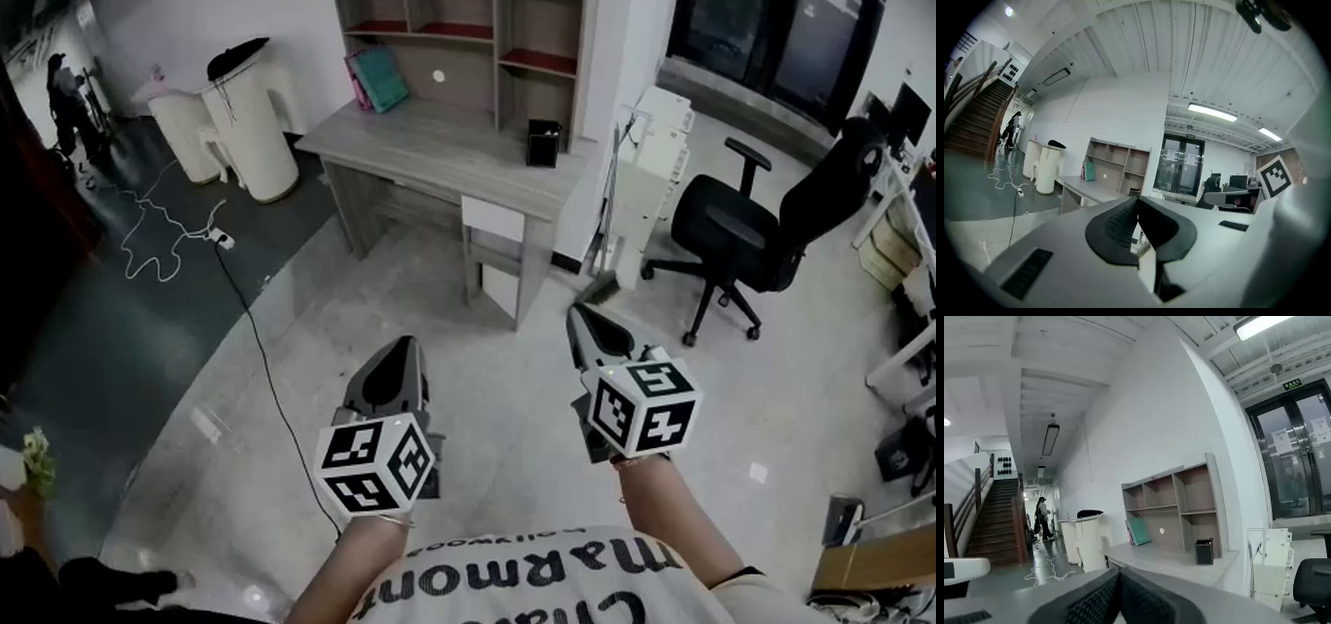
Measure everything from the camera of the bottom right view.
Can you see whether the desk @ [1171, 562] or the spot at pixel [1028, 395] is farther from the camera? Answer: the spot at pixel [1028, 395]
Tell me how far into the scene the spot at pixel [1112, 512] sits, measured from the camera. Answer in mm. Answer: 1821 mm
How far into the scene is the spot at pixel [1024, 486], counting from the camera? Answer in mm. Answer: 3900 mm
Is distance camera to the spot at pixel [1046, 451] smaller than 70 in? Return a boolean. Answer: false
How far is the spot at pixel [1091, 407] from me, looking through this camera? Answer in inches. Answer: 93 in
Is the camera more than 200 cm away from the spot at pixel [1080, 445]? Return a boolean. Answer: true
